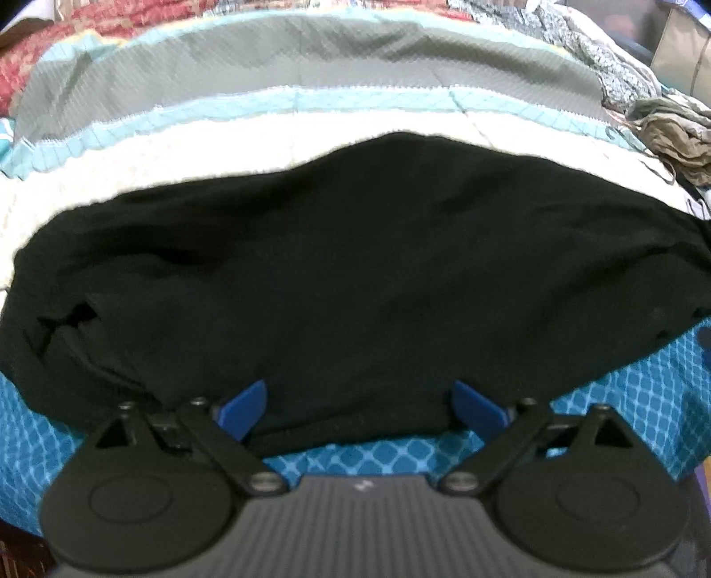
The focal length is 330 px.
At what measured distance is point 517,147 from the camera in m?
0.345

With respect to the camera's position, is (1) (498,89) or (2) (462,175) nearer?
(2) (462,175)

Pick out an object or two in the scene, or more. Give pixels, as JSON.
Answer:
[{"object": "pants", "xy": [355, 266]}]

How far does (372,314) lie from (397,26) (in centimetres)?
55.0

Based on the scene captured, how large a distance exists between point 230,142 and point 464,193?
10.65 inches

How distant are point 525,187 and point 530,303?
89mm

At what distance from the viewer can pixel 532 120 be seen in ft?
1.280

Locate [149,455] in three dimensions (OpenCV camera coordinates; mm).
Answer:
(-50, 34, 61)

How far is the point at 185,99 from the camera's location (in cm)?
37.6

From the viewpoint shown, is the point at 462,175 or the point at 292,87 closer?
the point at 462,175

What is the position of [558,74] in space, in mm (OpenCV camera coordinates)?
(399, -479, 465)

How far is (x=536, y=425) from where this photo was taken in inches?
3.22

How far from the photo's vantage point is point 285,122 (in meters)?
0.346

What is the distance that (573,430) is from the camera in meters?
0.083

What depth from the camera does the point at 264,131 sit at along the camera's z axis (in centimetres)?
33.3

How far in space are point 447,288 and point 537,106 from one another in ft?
1.546

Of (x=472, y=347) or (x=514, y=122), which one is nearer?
(x=472, y=347)

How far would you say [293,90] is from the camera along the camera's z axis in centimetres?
39.1
